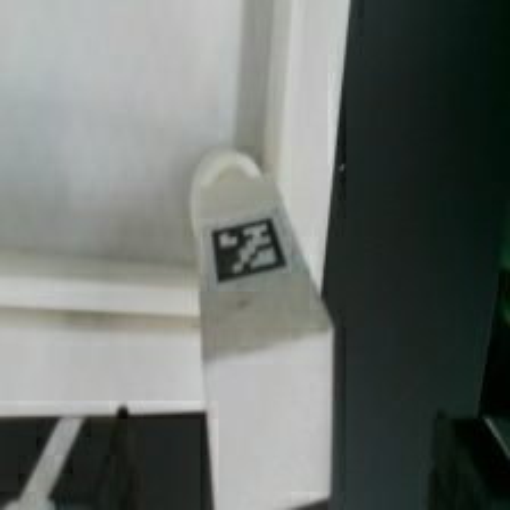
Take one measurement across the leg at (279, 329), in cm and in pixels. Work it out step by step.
Real span ≈ 3.1 cm
Edge pixels: (202, 335), (332, 326)
Span in pixels = √((332 − 202)² + (335 − 326)²) = 130 px
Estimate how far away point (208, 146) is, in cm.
17.3
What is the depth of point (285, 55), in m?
0.156
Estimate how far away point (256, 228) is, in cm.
11.5
